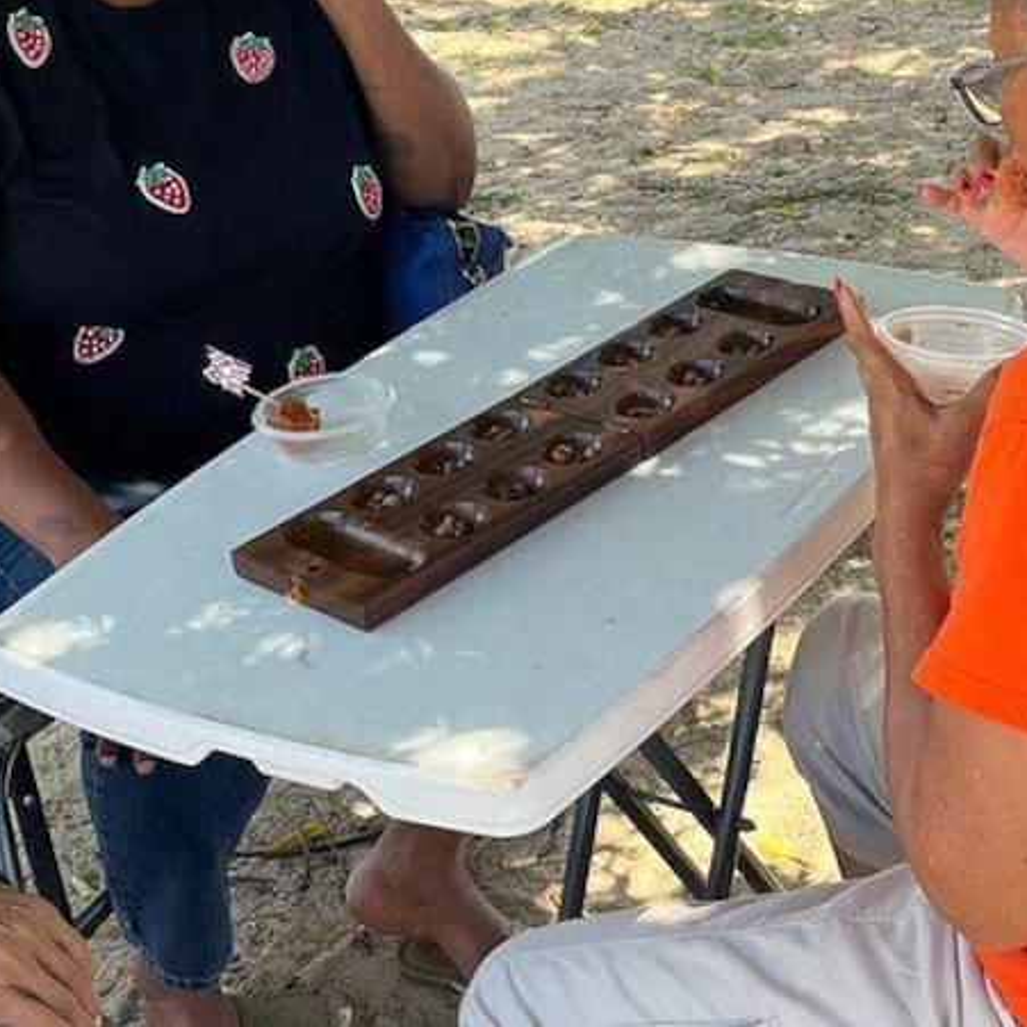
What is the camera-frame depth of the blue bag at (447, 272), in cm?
269.1
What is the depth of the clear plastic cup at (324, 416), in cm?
203.7
